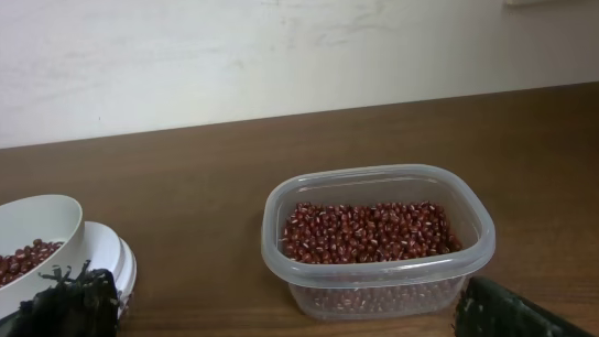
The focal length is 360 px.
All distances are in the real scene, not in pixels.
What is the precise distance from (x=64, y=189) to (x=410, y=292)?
475 millimetres

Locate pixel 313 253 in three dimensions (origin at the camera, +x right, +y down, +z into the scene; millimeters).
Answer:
(11, 65, 275)

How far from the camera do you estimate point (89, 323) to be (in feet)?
0.270

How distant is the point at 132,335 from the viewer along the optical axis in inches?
11.20

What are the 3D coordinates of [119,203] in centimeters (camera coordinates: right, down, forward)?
(-22.8, 4.4, 44.9)

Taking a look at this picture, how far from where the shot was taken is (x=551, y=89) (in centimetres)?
60.1

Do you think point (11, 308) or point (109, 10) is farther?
point (109, 10)

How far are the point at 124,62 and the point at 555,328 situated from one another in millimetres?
636

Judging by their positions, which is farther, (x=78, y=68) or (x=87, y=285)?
(x=78, y=68)

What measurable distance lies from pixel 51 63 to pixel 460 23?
658mm

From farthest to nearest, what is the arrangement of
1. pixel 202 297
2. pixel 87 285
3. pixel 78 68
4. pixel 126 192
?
pixel 78 68 → pixel 126 192 → pixel 202 297 → pixel 87 285

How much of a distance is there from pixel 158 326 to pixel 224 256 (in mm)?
85

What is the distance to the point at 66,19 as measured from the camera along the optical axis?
0.533 metres

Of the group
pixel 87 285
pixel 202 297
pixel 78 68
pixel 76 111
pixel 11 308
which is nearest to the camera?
pixel 87 285

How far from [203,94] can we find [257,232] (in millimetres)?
321

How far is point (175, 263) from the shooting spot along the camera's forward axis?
0.348 meters

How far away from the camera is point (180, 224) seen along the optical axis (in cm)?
39.9

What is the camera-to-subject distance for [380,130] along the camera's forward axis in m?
0.538

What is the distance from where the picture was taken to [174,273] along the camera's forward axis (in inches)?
13.25

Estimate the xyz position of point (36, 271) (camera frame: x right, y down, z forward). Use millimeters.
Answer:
(-176, 69, 236)

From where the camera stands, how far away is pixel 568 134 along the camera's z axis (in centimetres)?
47.2

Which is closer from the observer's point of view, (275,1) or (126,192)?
(126,192)

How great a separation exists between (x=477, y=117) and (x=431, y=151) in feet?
0.431
